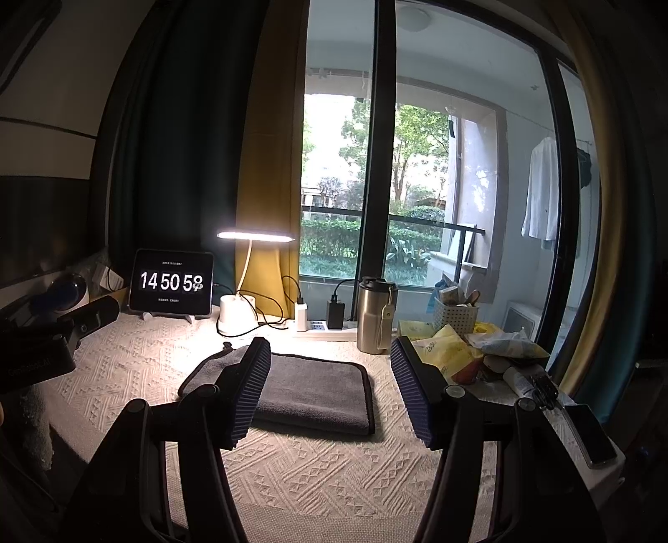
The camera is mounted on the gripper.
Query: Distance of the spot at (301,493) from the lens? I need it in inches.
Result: 8.0 inches
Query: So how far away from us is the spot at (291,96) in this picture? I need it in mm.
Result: 520 millimetres
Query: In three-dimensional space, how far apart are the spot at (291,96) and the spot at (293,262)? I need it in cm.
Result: 42.7 centimetres
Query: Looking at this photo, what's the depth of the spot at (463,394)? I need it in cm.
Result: 7.6 centimetres
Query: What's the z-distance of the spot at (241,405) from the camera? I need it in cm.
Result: 8.1 centimetres
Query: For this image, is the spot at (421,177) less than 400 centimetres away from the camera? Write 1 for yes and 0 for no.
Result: 1
